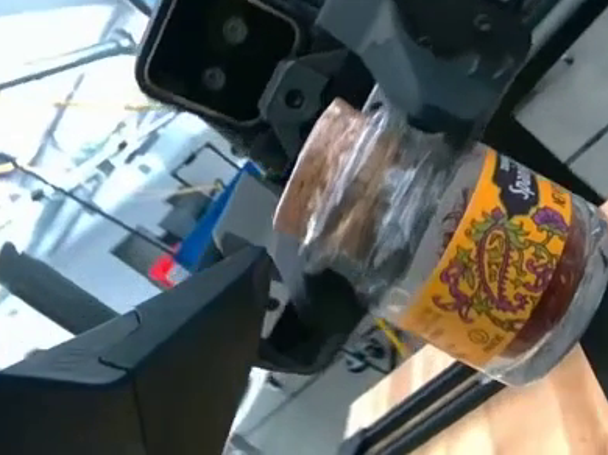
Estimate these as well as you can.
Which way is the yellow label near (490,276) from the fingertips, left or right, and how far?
right: 1.0 centimeters
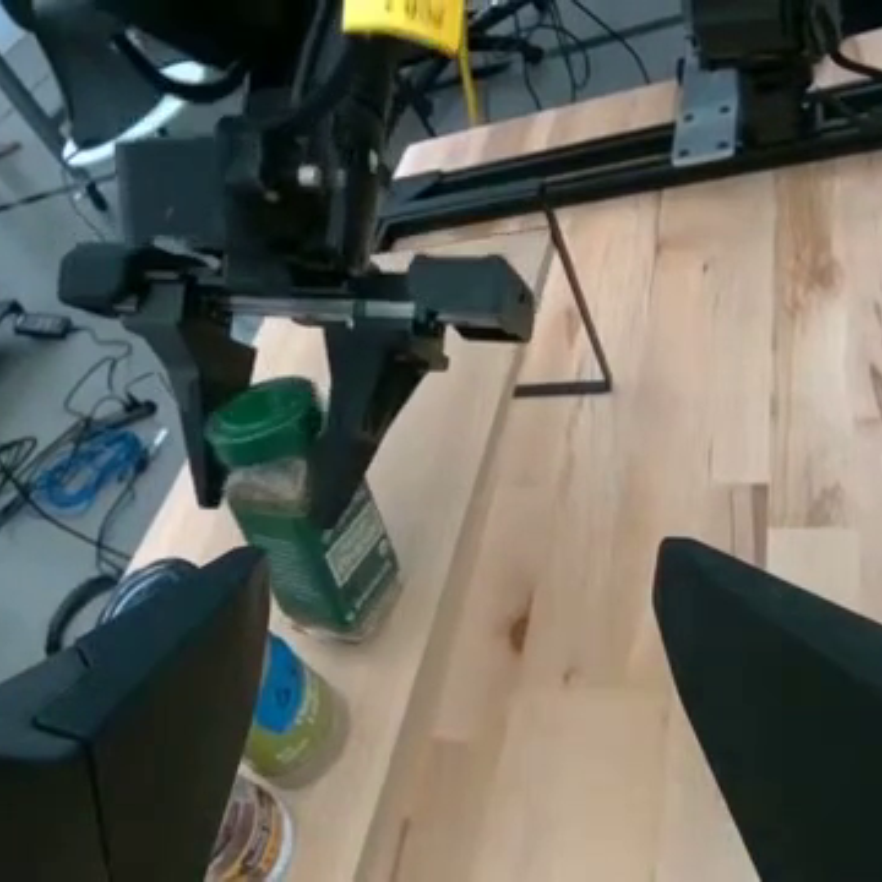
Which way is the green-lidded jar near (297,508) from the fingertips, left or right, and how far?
left: 4.8 centimeters
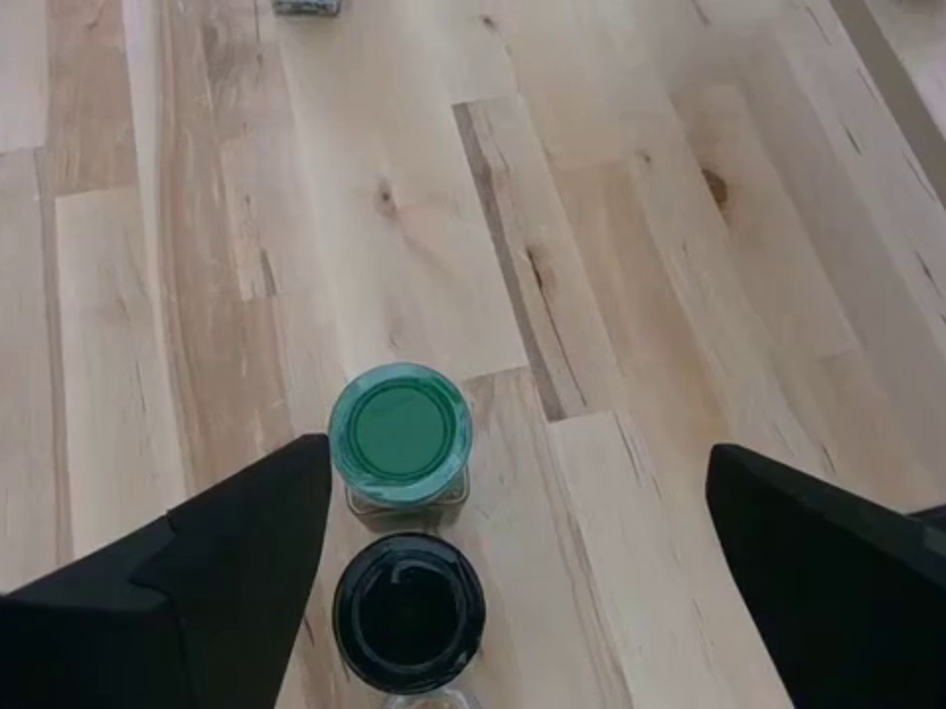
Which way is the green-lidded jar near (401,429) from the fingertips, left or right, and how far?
left: 3.0 centimeters
